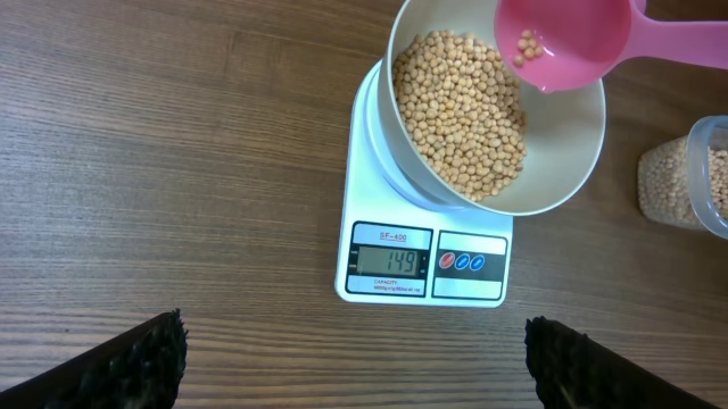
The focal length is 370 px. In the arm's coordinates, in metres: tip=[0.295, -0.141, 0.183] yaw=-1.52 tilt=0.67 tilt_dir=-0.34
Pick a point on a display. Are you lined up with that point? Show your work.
Display: at (395, 261)
Spot straight below the gripper: (289, 286)
Offset right in the image: about 0.079 m
Offset up in the image: about 0.020 m
Image right, in the arm's axes = (cos(yaw), sin(yaw)) = (cos(-1.52), sin(-1.52)) = (0.051, -0.999)
Image up, in the arm's axes = (-sin(yaw), cos(yaw)) = (0.999, 0.051)
Move = offset right * image right + offset up * image up = 0.079 * (0.051, -0.999) + 0.020 * (0.999, 0.051) = (0.024, -0.078) m
Goal = tip + move = (0.295, -0.141) + (0.024, -0.078) = (0.319, -0.219) m
Distance to move = sqrt(0.024^2 + (-0.078)^2) = 0.082 m
Lined up (within 0.02 m)? 0.082 >= 0.02, so no
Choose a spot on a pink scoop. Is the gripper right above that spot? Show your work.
Pink scoop: at (593, 33)
Spot straight below the gripper: (289, 286)
Offset right in the image: about 0.141 m
Offset up in the image: about 0.143 m
Image right, in the arm's axes = (cos(yaw), sin(yaw)) = (cos(-1.52), sin(-1.52)) = (0.051, -0.999)
Image up, in the arm's axes = (-sin(yaw), cos(yaw)) = (0.999, 0.051)
Move = offset right * image right + offset up * image up = 0.141 * (0.051, -0.999) + 0.143 * (0.999, 0.051) = (0.150, -0.134) m
Goal = tip + move = (0.295, -0.141) + (0.150, -0.134) = (0.445, -0.275) m
Distance to move = sqrt(0.150^2 + (-0.134)^2) = 0.201 m
Lined up (within 0.02 m)? 0.201 >= 0.02, so no
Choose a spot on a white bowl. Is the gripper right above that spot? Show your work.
White bowl: at (567, 114)
Spot straight below the gripper: (289, 286)
Offset right in the image: about 0.195 m
Offset up in the image: about 0.133 m
Image right, in the arm's axes = (cos(yaw), sin(yaw)) = (cos(-1.52), sin(-1.52)) = (0.051, -0.999)
Image up, in the arm's axes = (-sin(yaw), cos(yaw)) = (0.999, 0.051)
Move = offset right * image right + offset up * image up = 0.195 * (0.051, -0.999) + 0.133 * (0.999, 0.051) = (0.143, -0.188) m
Goal = tip + move = (0.295, -0.141) + (0.143, -0.188) = (0.438, -0.329) m
Distance to move = sqrt(0.143^2 + (-0.188)^2) = 0.236 m
Lined up (within 0.02 m)? 0.236 >= 0.02, so no
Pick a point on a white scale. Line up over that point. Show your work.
White scale: at (423, 248)
Spot straight below the gripper: (289, 286)
Offset right in the image: about 0.103 m
Offset up in the image: about 0.031 m
Image right, in the arm's axes = (cos(yaw), sin(yaw)) = (cos(-1.52), sin(-1.52)) = (0.051, -0.999)
Image up, in the arm's axes = (-sin(yaw), cos(yaw)) = (0.999, 0.051)
Move = offset right * image right + offset up * image up = 0.103 * (0.051, -0.999) + 0.031 * (0.999, 0.051) = (0.036, -0.101) m
Goal = tip + move = (0.295, -0.141) + (0.036, -0.101) = (0.331, -0.242) m
Distance to move = sqrt(0.036^2 + (-0.101)^2) = 0.107 m
Lined up to begin with (within 0.02 m)? 0.107 >= 0.02, so no
